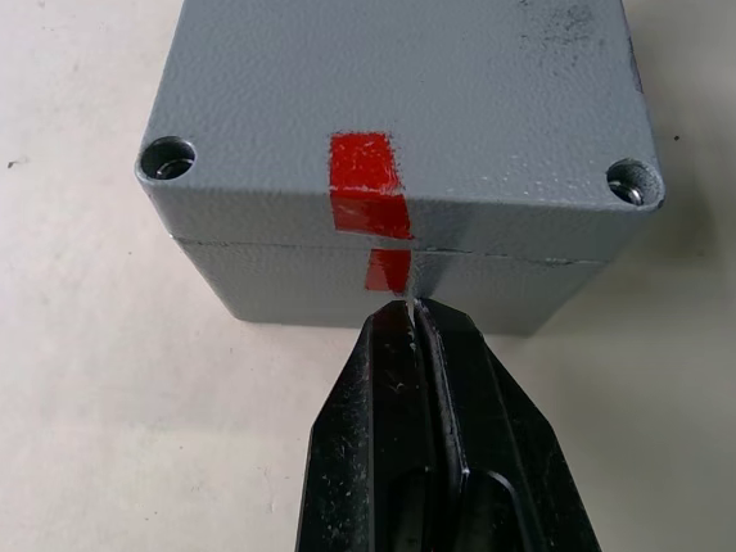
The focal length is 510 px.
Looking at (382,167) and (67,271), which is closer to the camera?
(382,167)

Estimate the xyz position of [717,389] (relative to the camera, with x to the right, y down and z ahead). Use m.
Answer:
(0.080, 0.026, 0.114)

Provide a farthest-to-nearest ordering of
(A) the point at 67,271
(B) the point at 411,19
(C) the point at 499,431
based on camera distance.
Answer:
(A) the point at 67,271 > (B) the point at 411,19 > (C) the point at 499,431

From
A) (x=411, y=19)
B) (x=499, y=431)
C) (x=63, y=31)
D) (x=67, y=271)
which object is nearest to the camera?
(x=499, y=431)

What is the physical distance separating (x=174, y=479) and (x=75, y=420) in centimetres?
2.6

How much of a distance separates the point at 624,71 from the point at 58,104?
0.490 feet

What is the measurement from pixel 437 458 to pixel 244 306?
0.063 metres

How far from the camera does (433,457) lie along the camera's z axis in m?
0.061

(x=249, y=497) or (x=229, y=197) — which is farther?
(x=249, y=497)

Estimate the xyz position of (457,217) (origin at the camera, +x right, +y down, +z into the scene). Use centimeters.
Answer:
(1.3, -0.9, 7.6)

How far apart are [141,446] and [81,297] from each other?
4.0 centimetres

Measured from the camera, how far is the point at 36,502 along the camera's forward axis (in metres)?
0.103

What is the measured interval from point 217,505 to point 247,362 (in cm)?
3.1

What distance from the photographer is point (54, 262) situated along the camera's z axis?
0.413 feet

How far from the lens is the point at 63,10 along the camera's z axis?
163 millimetres

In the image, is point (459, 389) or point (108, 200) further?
point (108, 200)

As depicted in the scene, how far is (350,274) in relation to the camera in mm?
95

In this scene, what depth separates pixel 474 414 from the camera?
0.065 metres

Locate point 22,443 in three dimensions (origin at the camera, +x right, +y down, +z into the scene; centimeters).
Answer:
(-7.5, 3.6, 10.7)

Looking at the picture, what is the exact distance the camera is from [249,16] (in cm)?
8.7

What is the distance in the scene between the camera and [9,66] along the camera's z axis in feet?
0.502

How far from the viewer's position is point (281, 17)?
0.087m

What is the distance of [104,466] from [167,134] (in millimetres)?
74
